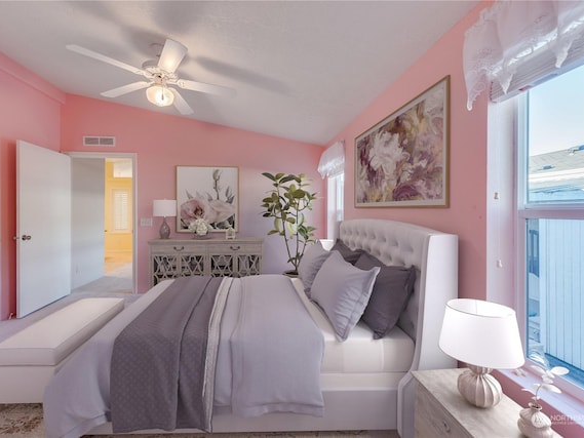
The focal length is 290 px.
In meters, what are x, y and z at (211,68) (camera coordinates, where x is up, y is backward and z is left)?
(1.42, -2.68, 0.76)

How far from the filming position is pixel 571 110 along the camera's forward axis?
1210 mm

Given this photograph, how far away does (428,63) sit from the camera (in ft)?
6.32

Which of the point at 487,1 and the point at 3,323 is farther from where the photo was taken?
the point at 3,323

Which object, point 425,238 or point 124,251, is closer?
point 425,238

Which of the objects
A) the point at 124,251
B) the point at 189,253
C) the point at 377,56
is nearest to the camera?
the point at 377,56

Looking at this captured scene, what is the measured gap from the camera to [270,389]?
1456mm

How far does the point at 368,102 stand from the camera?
9.16 feet

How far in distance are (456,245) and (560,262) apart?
42 cm

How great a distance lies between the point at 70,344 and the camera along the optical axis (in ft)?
5.72

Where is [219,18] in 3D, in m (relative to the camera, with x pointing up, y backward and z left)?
(1.35, -1.93, 0.50)

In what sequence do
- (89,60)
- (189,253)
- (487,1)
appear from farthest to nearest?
(189,253) > (89,60) > (487,1)

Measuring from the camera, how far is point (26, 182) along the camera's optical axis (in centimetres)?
319

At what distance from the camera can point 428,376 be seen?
1406 mm

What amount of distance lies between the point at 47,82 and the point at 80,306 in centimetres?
324

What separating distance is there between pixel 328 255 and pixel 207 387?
4.45ft

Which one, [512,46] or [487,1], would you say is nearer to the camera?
[512,46]

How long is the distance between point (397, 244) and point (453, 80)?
3.42ft

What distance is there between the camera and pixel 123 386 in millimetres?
1374

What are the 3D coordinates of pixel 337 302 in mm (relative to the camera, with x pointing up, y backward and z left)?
(-489, -1713, -261)

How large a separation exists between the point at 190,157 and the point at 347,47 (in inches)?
121

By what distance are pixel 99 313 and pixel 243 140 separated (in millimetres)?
3126

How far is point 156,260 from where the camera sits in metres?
3.84
